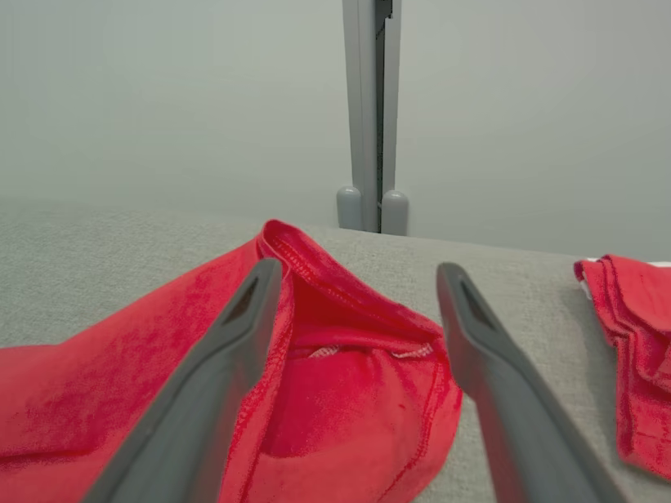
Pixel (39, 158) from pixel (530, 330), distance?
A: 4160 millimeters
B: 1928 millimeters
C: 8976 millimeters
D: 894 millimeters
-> D
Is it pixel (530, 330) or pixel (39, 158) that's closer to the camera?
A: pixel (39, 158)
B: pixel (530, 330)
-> B
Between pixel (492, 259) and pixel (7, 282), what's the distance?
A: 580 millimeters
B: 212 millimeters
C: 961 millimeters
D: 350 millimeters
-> D
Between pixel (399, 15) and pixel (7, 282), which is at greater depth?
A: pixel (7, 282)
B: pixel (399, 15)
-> B
